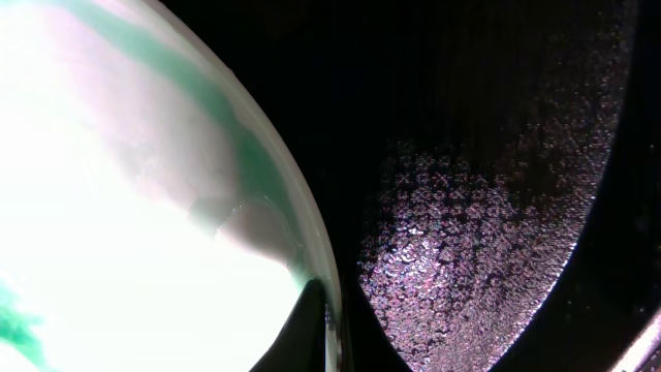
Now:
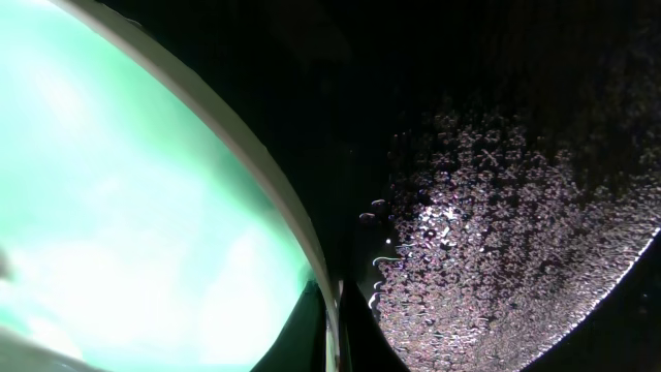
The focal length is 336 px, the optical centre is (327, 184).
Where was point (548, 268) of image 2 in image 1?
[493, 280]
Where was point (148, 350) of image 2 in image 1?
out of view
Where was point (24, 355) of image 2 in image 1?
out of view
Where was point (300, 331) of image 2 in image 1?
on the gripper
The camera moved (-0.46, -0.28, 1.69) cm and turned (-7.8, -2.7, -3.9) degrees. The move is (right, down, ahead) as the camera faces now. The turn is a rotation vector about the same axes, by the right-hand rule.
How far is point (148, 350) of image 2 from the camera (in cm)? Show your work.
Match in image 1: out of view, so can't triangulate
Estimated depth ≈ 14.2 cm
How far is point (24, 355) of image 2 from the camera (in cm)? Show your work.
Match in image 1: out of view, so can't triangulate
Estimated depth ≈ 14.7 cm
